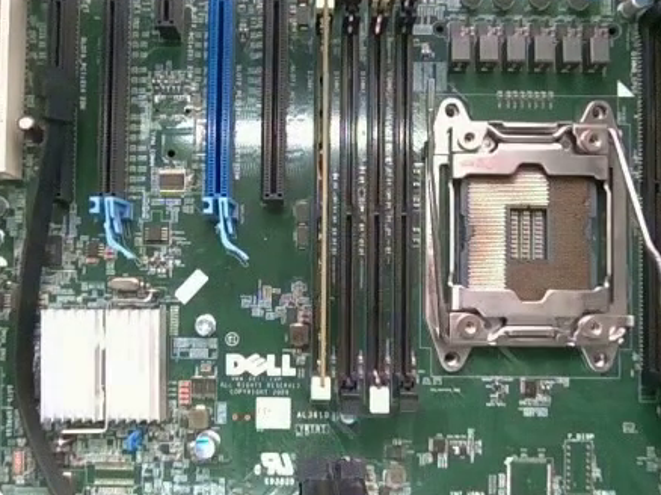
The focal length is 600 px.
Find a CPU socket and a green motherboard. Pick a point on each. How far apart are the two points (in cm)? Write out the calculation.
CPU socket: pixel (524, 196), depth ≈ 22.2 cm
Green motherboard: pixel (551, 432), depth ≈ 22.3 cm
Difference across the image ≈ 8.9 cm
Depth difference = 22.3 - 22.2 = 0.1 cm
Distance = √(difference across the image² + depth difference²) = √(8.9² + 0.1²) = 8.9 cm
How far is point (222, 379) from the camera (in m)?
0.225
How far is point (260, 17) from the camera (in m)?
0.229
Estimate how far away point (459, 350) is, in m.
0.223
